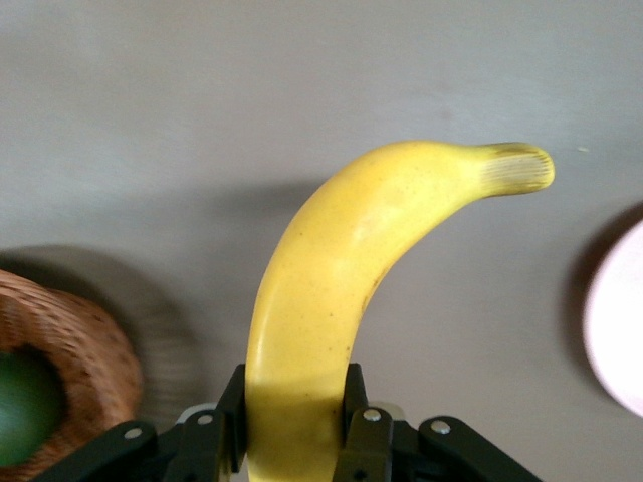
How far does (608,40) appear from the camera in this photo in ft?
0.940

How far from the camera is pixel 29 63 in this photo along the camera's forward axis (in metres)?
0.316

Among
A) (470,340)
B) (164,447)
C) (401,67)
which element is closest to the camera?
(164,447)

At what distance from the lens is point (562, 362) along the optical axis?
1.093 ft

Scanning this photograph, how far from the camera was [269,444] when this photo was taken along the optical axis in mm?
123

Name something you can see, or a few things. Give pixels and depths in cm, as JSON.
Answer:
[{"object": "banana", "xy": [343, 291], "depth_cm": 12.0}]

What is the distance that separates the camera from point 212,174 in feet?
1.060

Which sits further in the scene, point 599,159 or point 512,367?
point 512,367

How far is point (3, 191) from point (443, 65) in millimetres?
385

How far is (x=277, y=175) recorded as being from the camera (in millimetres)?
320

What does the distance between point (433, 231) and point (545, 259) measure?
0.095 metres

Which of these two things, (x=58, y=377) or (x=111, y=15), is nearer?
(x=111, y=15)

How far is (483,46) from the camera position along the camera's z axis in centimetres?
29.2

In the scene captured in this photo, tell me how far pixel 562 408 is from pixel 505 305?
4.34 inches

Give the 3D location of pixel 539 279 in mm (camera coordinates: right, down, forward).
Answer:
(179, 31, 321)

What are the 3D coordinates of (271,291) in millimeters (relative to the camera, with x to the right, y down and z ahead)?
(-16, 15, 123)

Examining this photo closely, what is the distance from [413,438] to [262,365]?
50 millimetres

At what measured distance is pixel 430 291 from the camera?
330mm
